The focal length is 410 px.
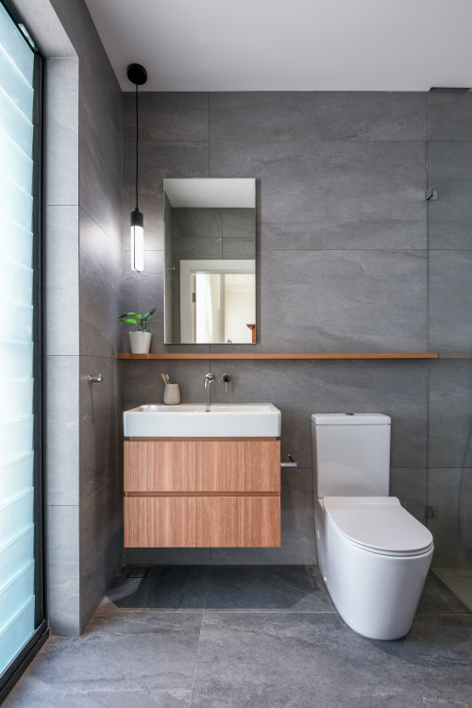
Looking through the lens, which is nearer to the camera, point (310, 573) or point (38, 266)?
point (38, 266)

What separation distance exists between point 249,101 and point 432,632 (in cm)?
262

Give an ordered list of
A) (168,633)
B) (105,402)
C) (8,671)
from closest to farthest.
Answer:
(8,671), (168,633), (105,402)

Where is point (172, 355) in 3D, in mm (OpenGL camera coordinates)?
(-330, -7, -2119)

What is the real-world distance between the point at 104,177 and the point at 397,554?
1972 millimetres

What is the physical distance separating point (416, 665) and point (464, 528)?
2.09 feet

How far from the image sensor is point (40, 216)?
5.08 feet

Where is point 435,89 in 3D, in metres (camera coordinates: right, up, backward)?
(1.07, 1.42, -2.20)

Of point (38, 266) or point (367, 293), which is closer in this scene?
point (38, 266)

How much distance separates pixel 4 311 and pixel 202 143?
1448mm

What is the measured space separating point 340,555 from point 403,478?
74 centimetres

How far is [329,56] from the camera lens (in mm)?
1947

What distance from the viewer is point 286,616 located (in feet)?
5.60

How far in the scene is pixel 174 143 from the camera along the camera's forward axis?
7.20ft

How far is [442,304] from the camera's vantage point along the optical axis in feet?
6.73

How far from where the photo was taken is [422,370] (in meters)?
2.20

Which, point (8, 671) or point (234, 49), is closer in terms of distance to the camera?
point (8, 671)

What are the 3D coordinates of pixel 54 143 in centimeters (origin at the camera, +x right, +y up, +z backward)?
(-70, 80, -156)

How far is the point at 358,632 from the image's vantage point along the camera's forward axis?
1589 millimetres

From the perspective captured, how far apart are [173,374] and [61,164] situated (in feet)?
3.60

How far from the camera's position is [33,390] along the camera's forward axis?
4.95ft

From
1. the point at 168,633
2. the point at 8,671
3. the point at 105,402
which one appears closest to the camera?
the point at 8,671

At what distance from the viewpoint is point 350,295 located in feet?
7.21
